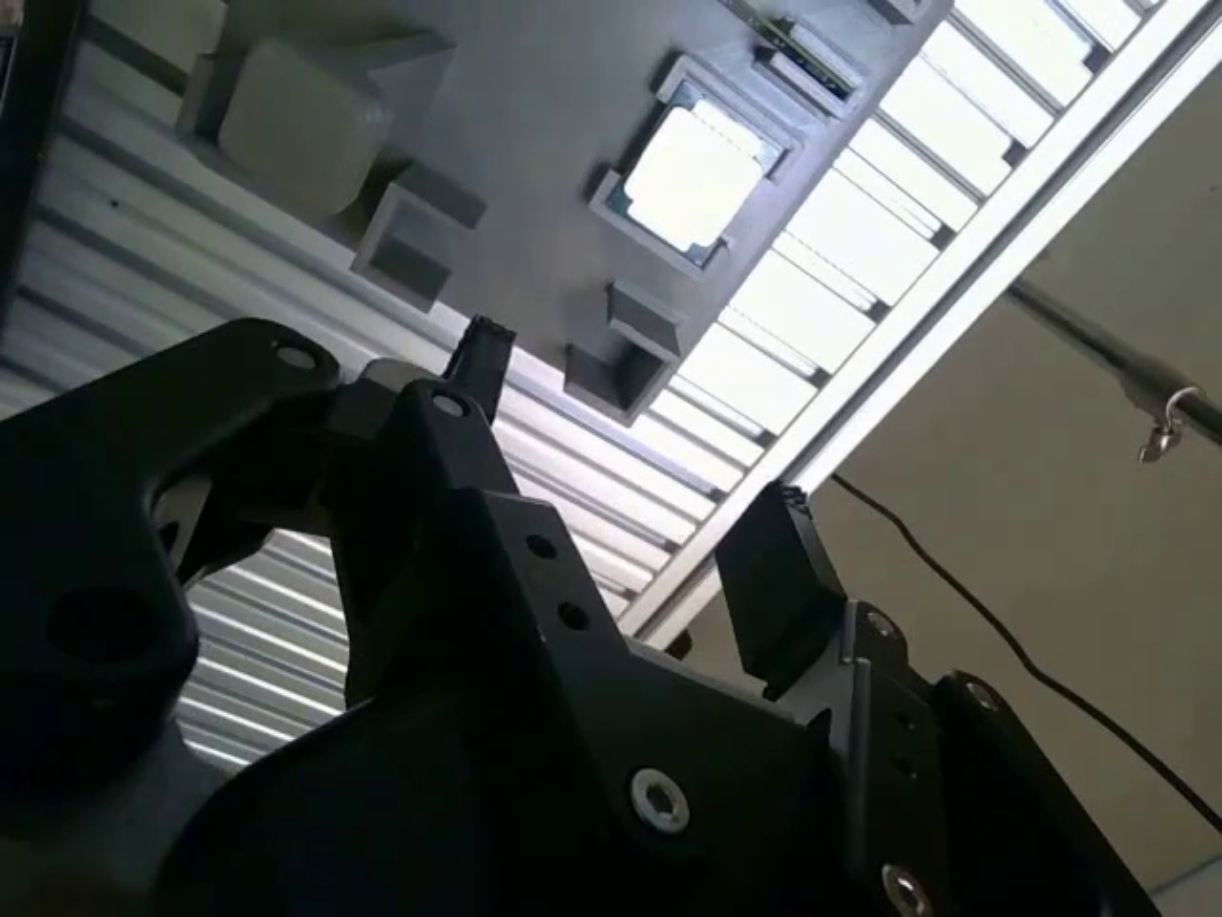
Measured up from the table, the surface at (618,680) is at 0.269 metres.
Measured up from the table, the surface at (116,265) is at 0.000 metres.
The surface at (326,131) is 0.144 metres above the table.
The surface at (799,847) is 0.278 metres above the table.
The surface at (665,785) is 0.280 metres above the table.
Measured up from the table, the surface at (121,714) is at 0.282 metres.
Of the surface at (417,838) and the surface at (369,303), the surface at (369,303) is lower.
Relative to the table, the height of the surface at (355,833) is 0.285 metres.
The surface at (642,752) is 0.277 metres above the table.
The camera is 0.319 metres above the table.
